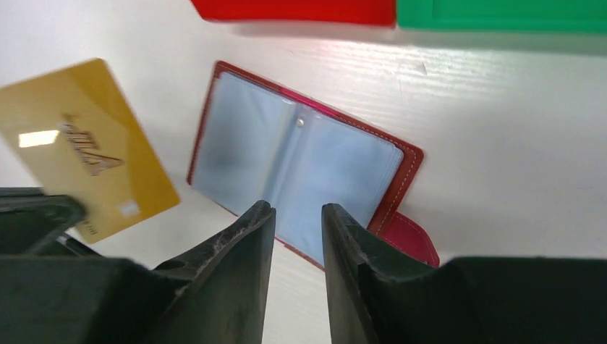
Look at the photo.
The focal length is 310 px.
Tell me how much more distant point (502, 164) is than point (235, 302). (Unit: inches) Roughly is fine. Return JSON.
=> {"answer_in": 3}
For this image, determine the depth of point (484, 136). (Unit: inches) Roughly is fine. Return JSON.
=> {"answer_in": 6}
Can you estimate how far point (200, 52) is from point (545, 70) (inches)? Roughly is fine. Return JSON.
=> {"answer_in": 8}
